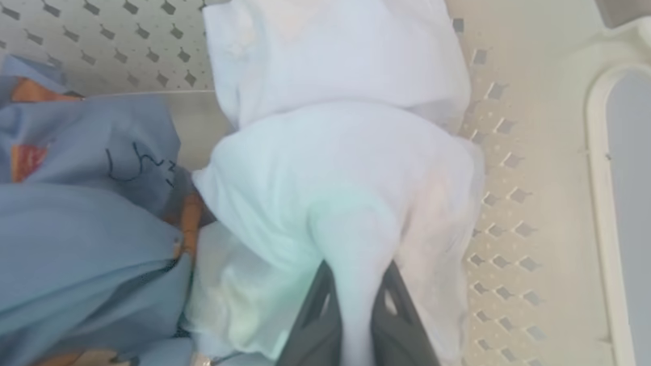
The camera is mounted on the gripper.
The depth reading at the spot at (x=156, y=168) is 0.19 m.
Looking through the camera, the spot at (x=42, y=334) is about 0.11 m away.
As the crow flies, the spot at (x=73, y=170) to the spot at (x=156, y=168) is 0.04 m.
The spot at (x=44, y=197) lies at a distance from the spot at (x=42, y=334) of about 0.04 m.
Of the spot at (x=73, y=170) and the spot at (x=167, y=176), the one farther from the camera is the spot at (x=167, y=176).
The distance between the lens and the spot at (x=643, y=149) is 0.30 m.
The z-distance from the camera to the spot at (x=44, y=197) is 0.14 m.
